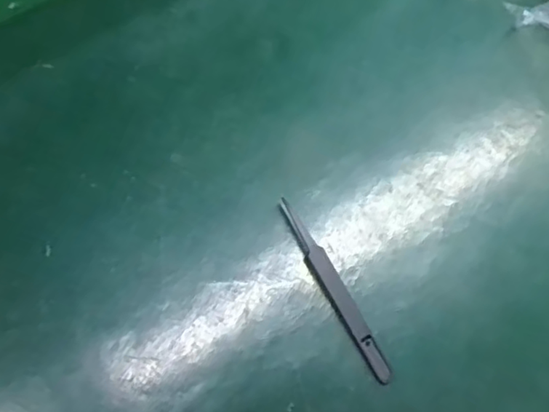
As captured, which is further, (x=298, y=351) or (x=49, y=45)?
(x=49, y=45)

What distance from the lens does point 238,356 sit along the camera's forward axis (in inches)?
12.67

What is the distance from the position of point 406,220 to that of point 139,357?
0.556 feet

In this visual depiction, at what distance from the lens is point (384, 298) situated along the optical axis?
32.7cm

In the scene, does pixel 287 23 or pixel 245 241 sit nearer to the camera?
pixel 245 241

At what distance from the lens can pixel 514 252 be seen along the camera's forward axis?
34.3 centimetres

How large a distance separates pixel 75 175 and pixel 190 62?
99 millimetres

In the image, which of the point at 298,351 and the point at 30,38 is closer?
the point at 298,351

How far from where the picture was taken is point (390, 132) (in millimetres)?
353

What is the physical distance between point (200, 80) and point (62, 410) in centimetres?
20.5

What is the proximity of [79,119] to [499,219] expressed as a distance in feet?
0.844

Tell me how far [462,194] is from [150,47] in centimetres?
21.0

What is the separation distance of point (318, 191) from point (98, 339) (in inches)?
5.86

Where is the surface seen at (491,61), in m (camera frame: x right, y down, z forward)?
(0.135, -0.090, 0.367)

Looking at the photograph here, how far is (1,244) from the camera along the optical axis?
33.5cm

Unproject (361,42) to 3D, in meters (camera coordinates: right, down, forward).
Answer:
(0.053, -0.101, 0.363)

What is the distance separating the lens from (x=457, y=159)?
0.356 m

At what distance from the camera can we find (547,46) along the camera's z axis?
0.371m

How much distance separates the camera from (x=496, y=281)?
0.338 metres

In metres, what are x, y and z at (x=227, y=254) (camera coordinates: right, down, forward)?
(-0.027, 0.027, 0.332)

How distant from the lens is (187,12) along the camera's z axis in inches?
14.42
